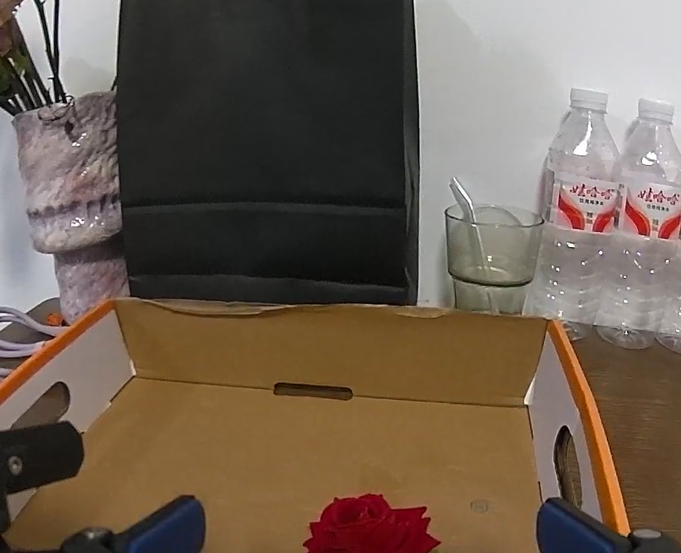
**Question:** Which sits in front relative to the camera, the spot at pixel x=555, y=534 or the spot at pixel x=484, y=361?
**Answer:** The spot at pixel x=555, y=534.

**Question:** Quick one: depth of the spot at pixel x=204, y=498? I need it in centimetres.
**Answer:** Approx. 27 cm.

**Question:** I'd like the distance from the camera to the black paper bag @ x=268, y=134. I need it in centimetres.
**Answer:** Approx. 39 cm.

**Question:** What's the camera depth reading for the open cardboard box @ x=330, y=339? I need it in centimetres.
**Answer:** Approx. 36 cm.

